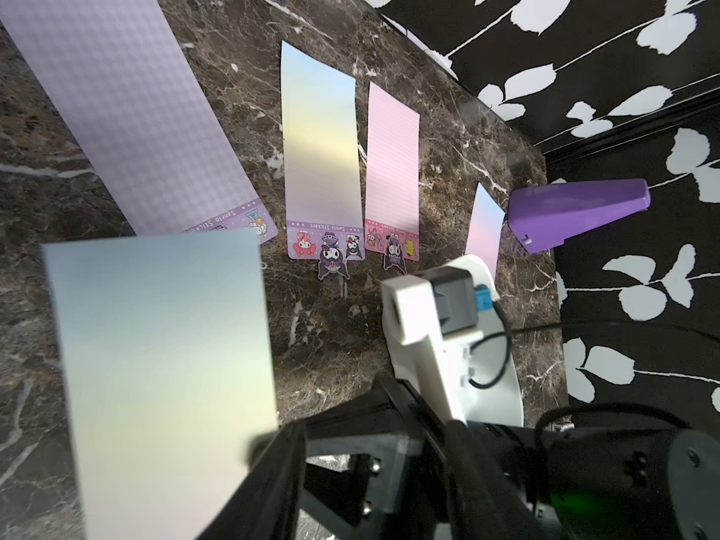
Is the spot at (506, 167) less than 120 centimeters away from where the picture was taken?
yes

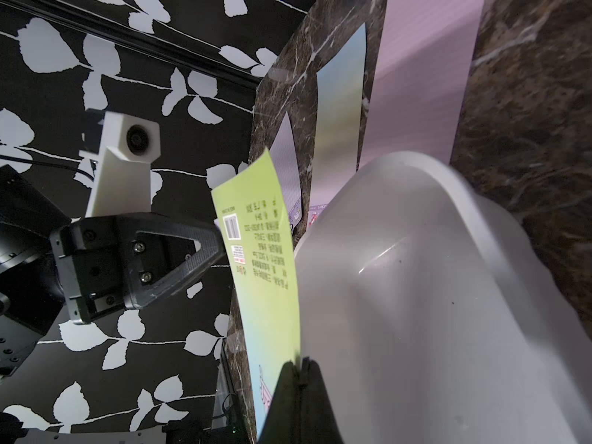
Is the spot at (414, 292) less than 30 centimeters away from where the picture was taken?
yes

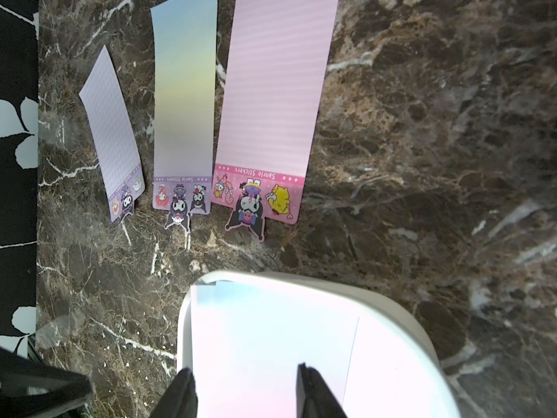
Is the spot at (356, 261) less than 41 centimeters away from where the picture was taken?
yes

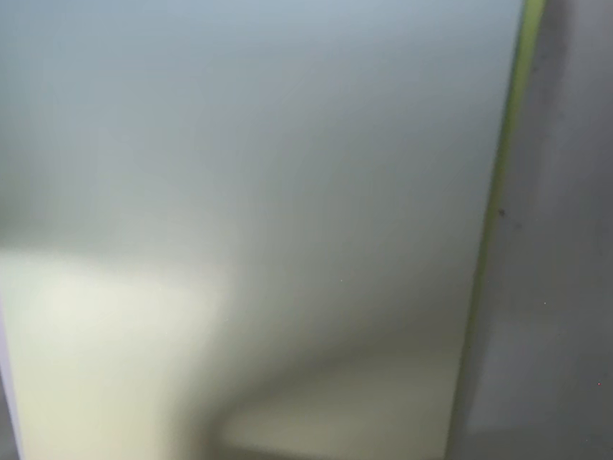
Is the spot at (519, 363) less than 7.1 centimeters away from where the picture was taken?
no

